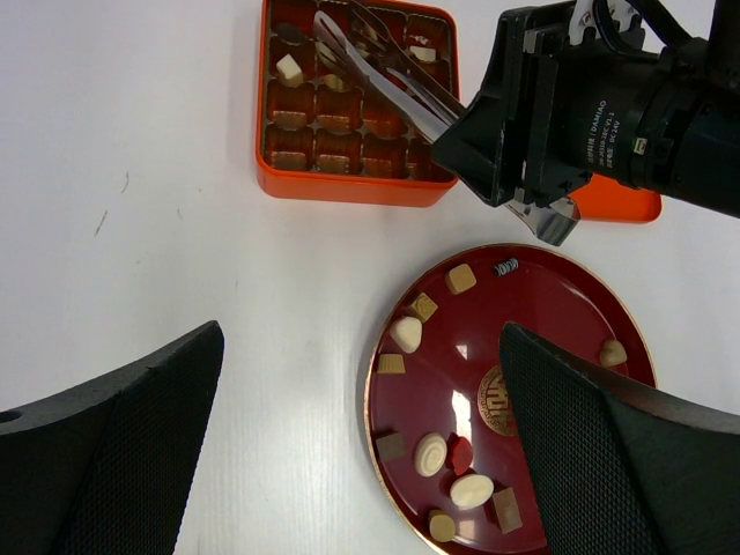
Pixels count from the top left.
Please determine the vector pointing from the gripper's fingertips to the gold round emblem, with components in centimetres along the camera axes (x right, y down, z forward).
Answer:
(12.2, 10.4, 28.6)
